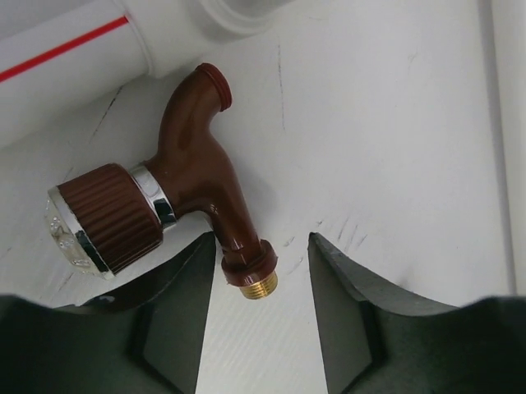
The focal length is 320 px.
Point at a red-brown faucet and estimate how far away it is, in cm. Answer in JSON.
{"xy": [108, 215], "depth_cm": 10.9}
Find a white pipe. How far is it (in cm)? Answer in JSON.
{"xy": [62, 63], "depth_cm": 10.0}
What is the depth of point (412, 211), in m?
0.235
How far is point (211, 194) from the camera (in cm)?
13.6
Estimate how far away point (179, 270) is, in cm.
9.8
